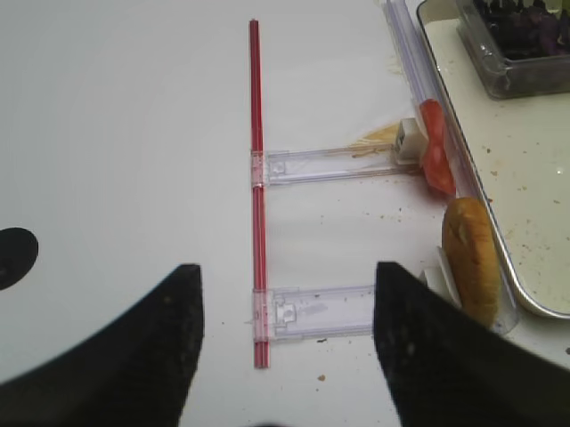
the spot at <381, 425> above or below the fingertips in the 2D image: below
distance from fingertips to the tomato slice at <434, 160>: 263 mm
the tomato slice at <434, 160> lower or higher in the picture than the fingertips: higher
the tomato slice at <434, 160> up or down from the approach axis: down
